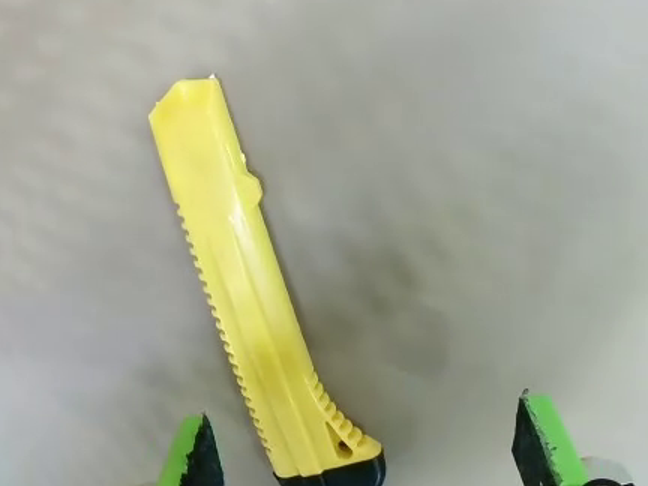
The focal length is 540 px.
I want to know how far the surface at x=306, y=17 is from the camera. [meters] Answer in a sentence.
Relative to the camera, the surface at x=306, y=17 sits at a depth of 0.140 meters.
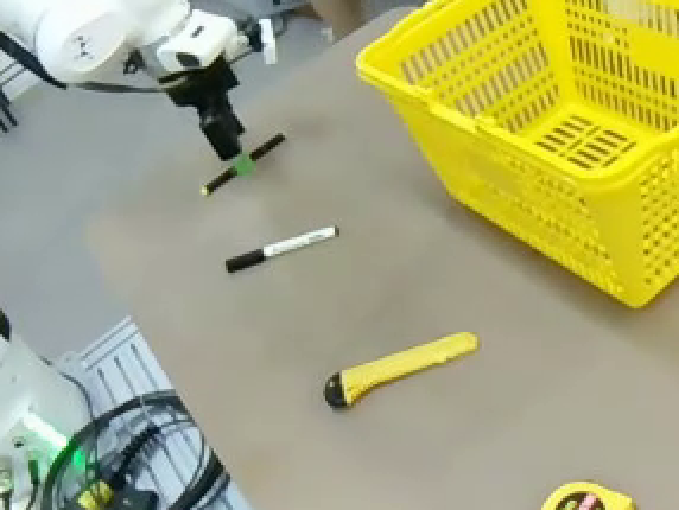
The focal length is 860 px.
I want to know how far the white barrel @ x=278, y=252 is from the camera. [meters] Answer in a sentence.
Relative to the camera, the white barrel @ x=278, y=252 sits at a depth of 0.965 meters.
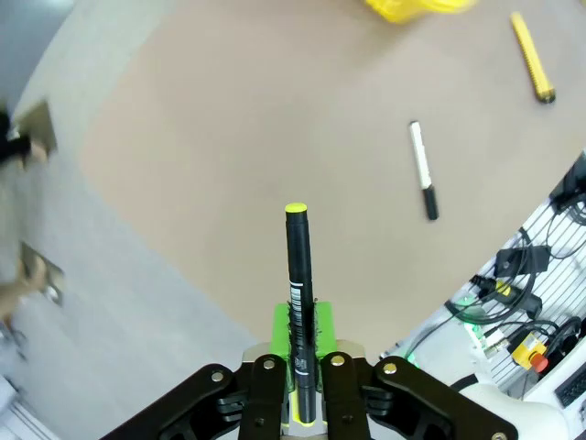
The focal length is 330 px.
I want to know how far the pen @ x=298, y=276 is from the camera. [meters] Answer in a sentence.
Relative to the camera, the pen @ x=298, y=276 sits at a depth of 0.142 meters.
